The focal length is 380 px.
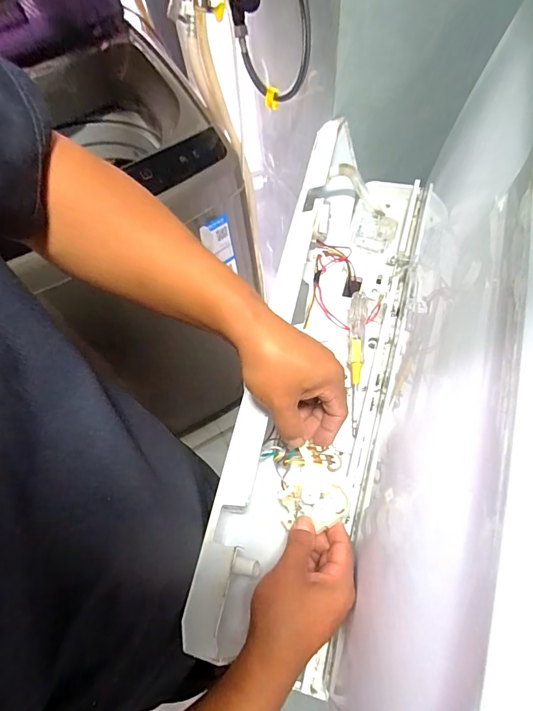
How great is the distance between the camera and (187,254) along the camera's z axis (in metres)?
0.313

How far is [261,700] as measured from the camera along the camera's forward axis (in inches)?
9.34

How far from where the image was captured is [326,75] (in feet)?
2.214

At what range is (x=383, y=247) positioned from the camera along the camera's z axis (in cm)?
61.2

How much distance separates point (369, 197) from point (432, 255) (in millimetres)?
142

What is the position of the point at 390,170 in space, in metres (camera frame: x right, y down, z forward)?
(0.243, -0.349, 0.774)

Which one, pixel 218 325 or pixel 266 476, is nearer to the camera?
pixel 218 325

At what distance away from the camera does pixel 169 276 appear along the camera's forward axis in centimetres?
31.2

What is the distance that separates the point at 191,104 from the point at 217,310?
0.627m

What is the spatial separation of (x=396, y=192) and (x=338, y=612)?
621mm

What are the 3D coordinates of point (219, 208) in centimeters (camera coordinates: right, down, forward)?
(-8.7, -27.1, 77.4)

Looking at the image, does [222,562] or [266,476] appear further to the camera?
[266,476]

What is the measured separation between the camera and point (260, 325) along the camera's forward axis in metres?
0.313

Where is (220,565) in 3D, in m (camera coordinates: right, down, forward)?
(-0.039, 0.180, 0.302)

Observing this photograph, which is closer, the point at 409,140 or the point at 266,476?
the point at 266,476

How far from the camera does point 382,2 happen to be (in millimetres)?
567

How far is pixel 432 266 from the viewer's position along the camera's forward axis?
0.617m

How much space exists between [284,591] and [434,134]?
792 millimetres

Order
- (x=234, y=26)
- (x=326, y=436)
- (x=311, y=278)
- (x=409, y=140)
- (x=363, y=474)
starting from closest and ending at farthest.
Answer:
(x=326, y=436) < (x=363, y=474) < (x=311, y=278) < (x=234, y=26) < (x=409, y=140)

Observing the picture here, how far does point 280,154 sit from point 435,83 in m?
0.320

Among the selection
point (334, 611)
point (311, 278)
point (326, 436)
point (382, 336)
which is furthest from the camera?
point (311, 278)

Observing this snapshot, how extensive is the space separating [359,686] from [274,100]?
812mm

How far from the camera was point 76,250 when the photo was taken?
0.309 meters
